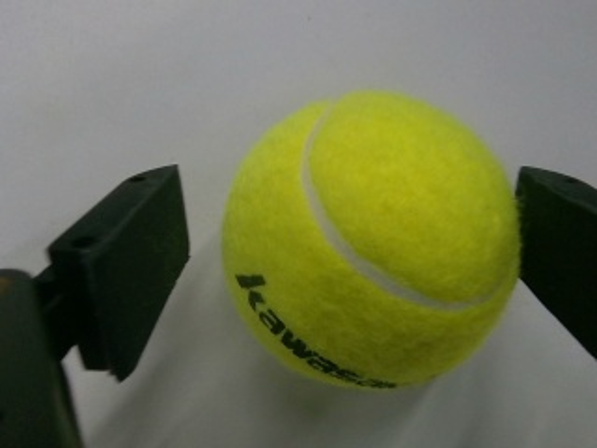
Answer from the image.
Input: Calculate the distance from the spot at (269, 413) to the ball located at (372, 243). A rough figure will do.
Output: 3 in
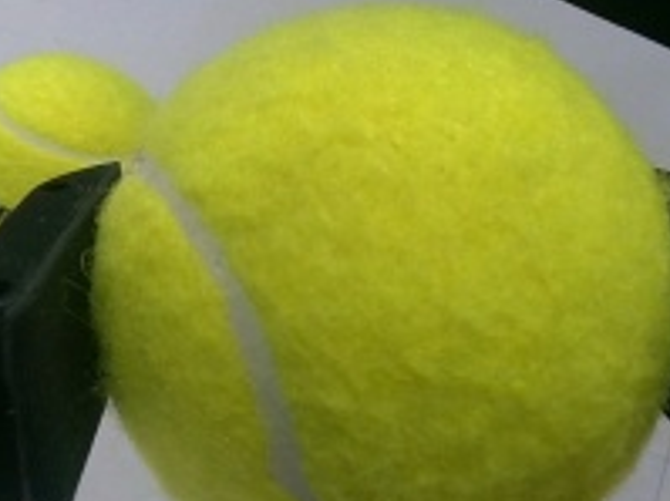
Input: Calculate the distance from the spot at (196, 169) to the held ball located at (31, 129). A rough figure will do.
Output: 5 in
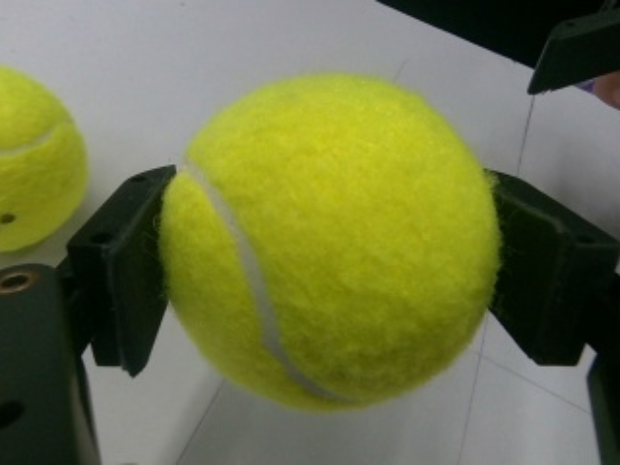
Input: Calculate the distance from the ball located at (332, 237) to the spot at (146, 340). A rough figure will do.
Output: 2 in
